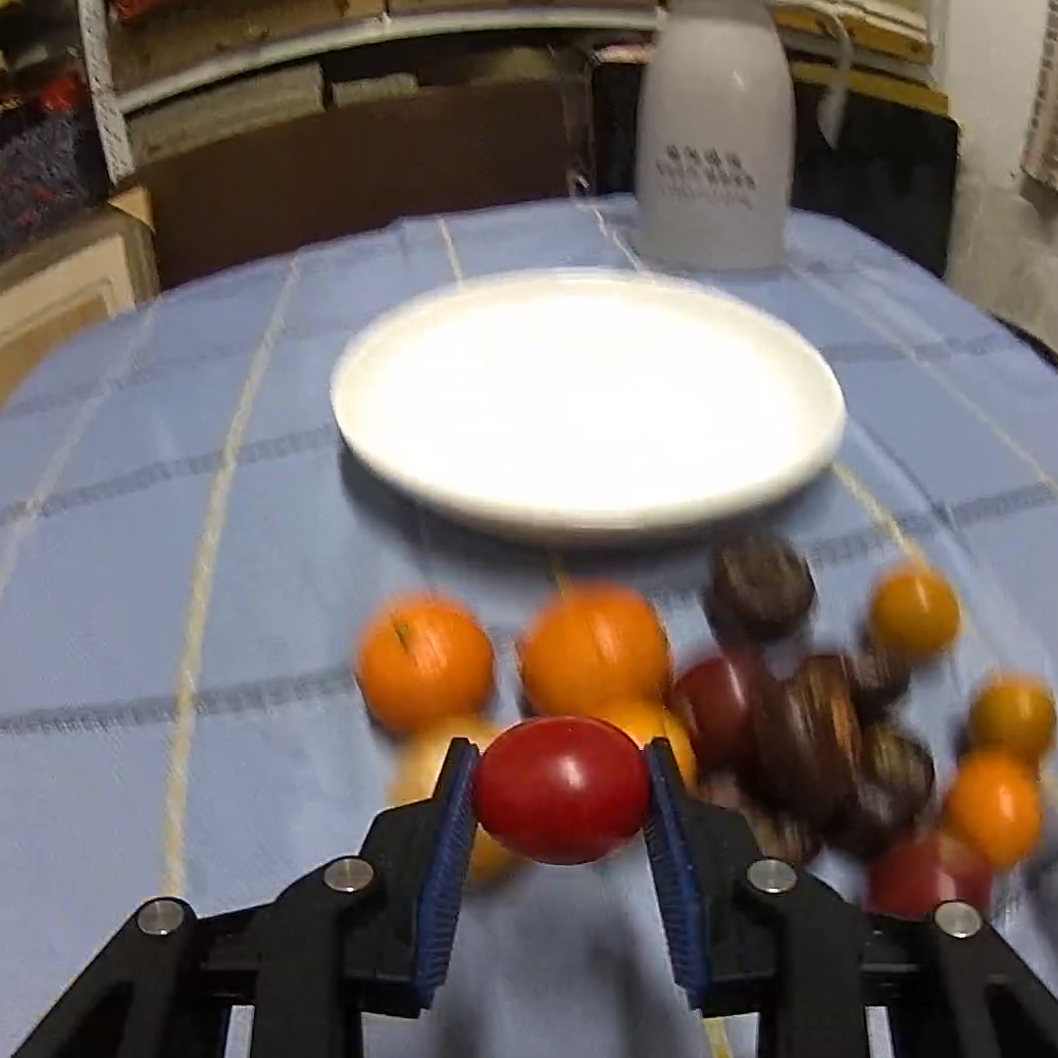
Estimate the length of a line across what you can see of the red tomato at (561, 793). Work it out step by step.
Physical span ≈ 2.6 cm
Edge pixels: (561, 717), (561, 865)
Span in the image = 865 - 717 = 148 px
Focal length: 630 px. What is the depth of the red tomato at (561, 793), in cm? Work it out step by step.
Distance from the camera = focal length * physical span / span in the image = 630 * 2.6 / 148 = 11.1 cm
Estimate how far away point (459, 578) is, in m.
0.246
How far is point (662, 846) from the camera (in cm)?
9.3
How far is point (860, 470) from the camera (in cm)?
28.8
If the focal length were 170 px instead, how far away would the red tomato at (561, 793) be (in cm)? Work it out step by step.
Distance from the camera = focal length * physical span / span in the image = 170 * 2.6 / 148 = 3.0 cm
